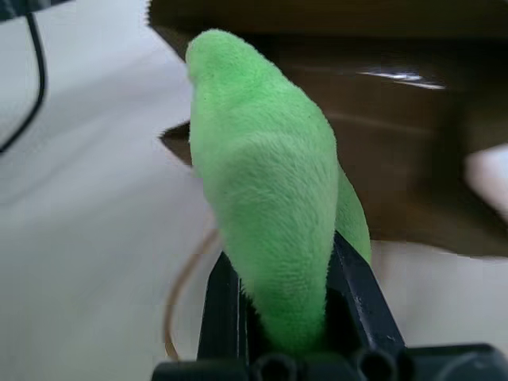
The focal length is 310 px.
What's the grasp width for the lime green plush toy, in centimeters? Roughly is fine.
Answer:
It's about 3 cm across.
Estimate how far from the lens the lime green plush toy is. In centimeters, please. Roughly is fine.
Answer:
6 cm.
